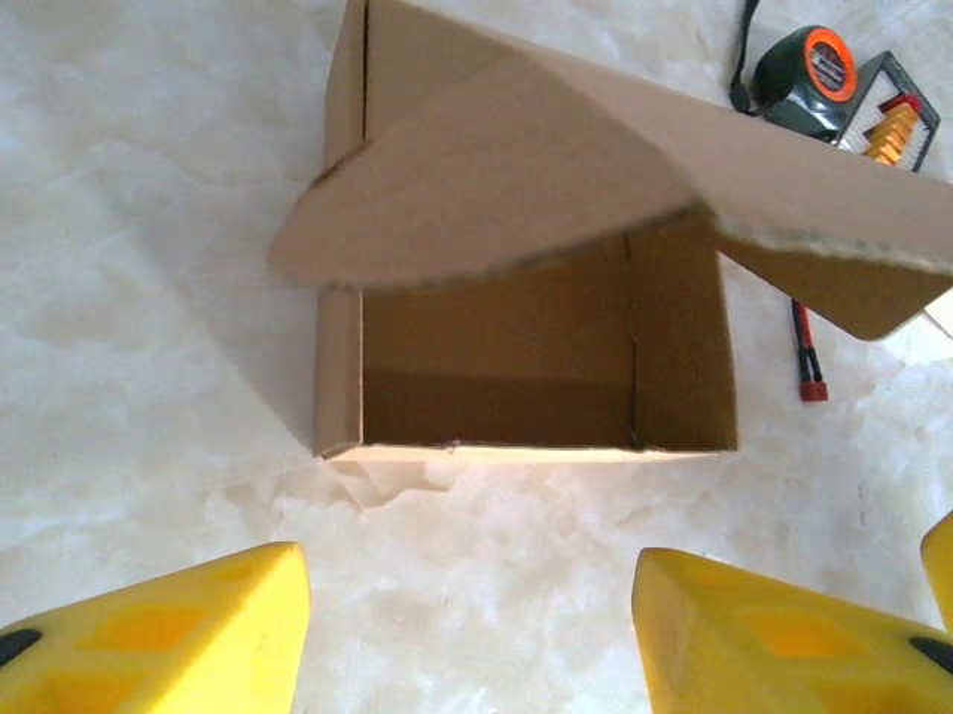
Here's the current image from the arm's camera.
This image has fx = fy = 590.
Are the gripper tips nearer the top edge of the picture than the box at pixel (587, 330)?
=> No.
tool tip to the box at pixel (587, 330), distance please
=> Approximately 18.8 centimeters.
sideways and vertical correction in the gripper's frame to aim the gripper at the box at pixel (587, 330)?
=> 5.3 centimeters right, 3.3 centimeters down.
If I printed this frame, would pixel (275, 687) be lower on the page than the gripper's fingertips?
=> Yes.
